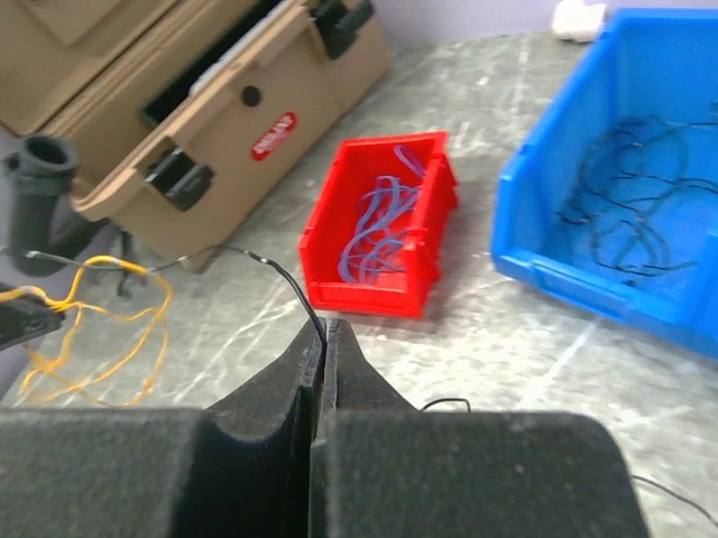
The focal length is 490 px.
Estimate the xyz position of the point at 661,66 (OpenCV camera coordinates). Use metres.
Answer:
(0.265, -0.178, 0.429)

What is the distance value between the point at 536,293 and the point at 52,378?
24.26 inches

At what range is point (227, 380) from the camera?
0.518m

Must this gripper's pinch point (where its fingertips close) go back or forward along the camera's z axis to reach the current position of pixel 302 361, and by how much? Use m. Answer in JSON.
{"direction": "back", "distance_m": 0.046}

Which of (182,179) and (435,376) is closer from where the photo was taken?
(435,376)

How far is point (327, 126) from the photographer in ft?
2.169

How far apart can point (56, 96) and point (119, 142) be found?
9.7 cm

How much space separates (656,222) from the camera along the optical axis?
1.374 feet

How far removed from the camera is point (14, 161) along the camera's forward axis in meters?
0.488

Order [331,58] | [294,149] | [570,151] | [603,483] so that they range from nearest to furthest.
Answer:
[603,483]
[570,151]
[331,58]
[294,149]

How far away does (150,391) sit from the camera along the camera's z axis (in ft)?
1.819

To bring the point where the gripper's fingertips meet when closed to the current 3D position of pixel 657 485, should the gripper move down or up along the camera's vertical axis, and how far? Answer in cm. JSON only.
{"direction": "down", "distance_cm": 12.6}

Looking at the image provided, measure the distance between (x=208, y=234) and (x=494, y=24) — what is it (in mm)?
465

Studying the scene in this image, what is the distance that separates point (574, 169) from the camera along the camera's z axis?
0.448 metres

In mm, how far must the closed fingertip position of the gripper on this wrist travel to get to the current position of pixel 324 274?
342

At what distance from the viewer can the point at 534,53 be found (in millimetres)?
602

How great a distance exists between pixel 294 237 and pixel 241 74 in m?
0.193

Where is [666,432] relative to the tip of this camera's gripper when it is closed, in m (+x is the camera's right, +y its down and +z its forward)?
(0.224, 0.095, 0.192)

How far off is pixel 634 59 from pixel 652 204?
13.2 centimetres

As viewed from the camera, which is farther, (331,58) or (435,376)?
(331,58)

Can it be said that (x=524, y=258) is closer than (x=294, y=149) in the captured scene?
Yes

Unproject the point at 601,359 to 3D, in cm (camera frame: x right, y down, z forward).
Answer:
(18.9, 7.0, 38.3)

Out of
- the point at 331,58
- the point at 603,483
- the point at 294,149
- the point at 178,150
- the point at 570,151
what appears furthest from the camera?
the point at 294,149

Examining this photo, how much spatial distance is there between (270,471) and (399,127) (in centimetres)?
61.7

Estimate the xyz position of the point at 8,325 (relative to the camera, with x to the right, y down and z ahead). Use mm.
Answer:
(-199, 32, 269)

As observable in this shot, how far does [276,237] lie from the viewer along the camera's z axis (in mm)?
607

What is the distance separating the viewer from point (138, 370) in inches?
22.85
